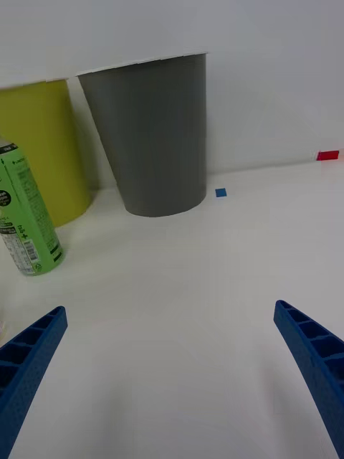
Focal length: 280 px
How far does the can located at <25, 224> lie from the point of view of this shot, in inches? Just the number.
13.4
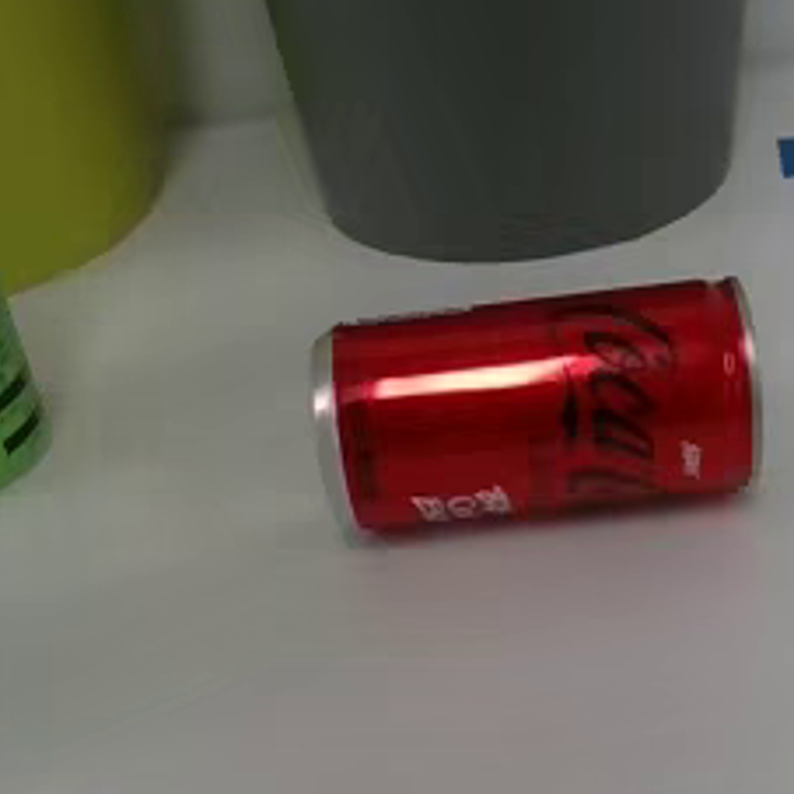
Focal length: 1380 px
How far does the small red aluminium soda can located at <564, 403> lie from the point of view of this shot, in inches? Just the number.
12.6
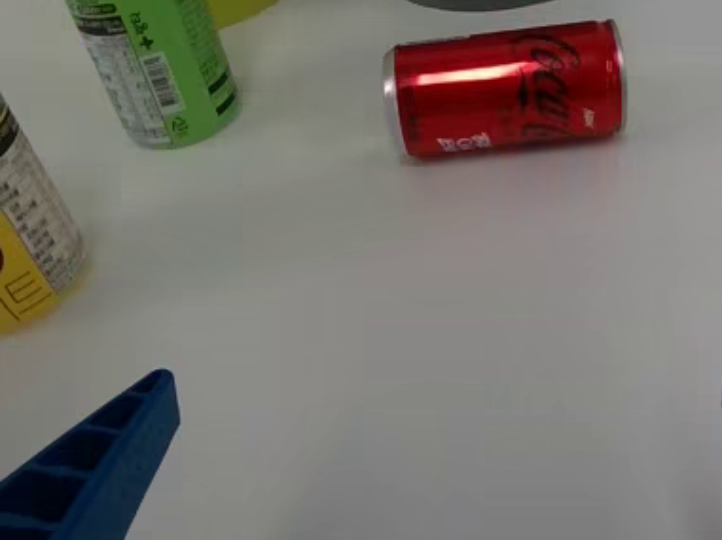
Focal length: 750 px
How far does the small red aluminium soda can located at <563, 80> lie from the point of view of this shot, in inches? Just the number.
12.6
